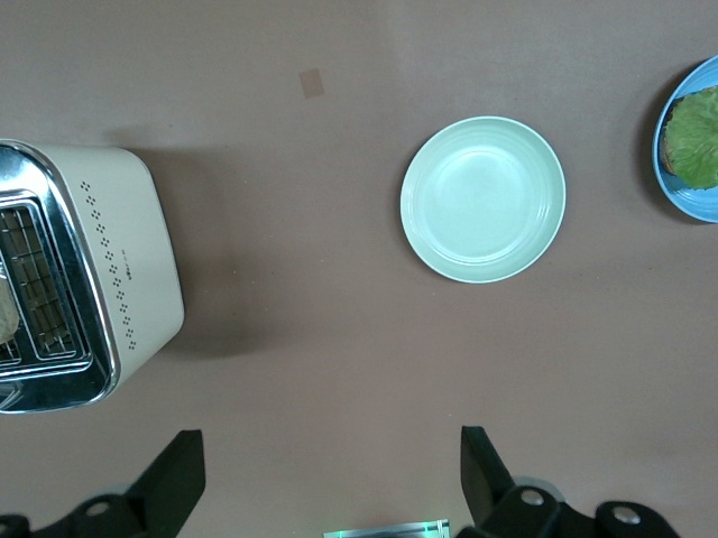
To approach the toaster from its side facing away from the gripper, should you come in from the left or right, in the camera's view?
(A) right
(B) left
(B)

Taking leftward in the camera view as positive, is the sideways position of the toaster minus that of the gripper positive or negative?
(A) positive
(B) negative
(A)

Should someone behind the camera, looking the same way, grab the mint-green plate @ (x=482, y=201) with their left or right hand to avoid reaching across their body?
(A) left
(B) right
(B)

